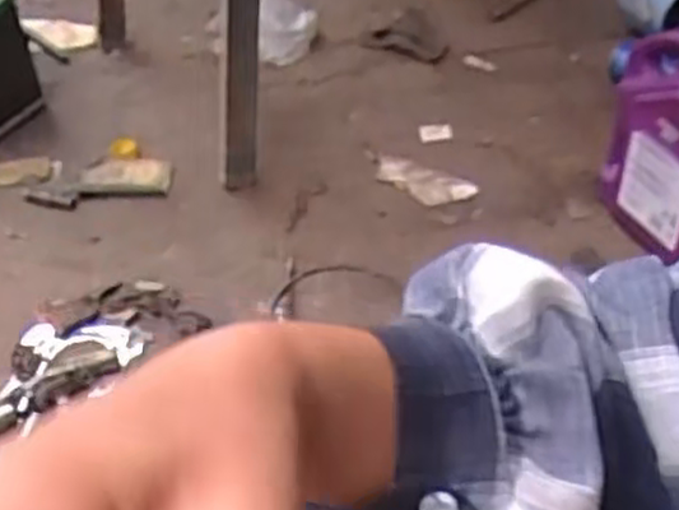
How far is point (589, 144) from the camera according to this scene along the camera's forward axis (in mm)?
1366

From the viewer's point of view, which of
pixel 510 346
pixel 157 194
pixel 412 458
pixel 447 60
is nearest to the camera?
pixel 412 458

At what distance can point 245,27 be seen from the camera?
113.8cm

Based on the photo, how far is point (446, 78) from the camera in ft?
4.863

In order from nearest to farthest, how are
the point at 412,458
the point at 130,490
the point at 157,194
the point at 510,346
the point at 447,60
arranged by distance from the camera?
the point at 130,490 → the point at 412,458 → the point at 510,346 → the point at 157,194 → the point at 447,60

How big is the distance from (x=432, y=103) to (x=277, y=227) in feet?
1.264

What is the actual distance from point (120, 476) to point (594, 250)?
44.92 inches

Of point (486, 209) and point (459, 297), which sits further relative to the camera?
point (486, 209)

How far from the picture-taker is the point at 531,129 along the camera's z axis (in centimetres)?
140.1

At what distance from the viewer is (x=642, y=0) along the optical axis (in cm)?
198.0

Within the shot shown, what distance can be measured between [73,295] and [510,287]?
0.881 metres

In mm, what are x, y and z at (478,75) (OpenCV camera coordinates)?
(233, -299, 1502)

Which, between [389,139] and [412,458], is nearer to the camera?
[412,458]

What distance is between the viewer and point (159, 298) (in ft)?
3.619

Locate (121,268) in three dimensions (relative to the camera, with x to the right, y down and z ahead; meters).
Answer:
(-0.265, 0.017, 1.131)

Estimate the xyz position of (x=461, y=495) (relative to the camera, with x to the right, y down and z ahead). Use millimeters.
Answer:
(38, 75, 277)

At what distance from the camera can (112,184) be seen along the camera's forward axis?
1.244 metres

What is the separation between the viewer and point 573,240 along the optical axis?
1.252 m

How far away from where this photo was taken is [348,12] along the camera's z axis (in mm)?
1546

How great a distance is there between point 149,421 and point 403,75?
132.7 centimetres

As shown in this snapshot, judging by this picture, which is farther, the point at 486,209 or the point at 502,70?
the point at 502,70

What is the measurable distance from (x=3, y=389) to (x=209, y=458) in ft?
2.934

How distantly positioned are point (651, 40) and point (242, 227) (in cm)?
57.9
